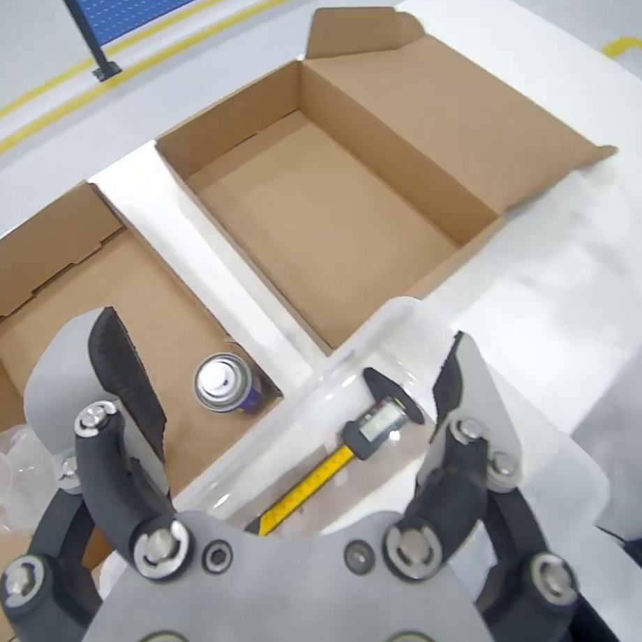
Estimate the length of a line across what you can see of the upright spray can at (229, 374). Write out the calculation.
Physical size ≈ 4.3 cm
Edge pixels: (228, 413), (230, 353)
Apparent size = √((230 − 228)² + (413 − 353)²) = 60 px
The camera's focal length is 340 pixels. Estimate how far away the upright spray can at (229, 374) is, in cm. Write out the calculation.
Depth = focal length × physical size ÷ apparent size = 340 × 4.3 ÷ 60 = 24.4 cm
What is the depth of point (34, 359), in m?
0.351
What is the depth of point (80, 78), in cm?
176.7
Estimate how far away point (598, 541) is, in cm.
60.5
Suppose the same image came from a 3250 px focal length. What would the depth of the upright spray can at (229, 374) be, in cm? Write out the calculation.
Depth = focal length × physical size ÷ apparent size = 3250 × 4.3 ÷ 60 = 232.9 cm
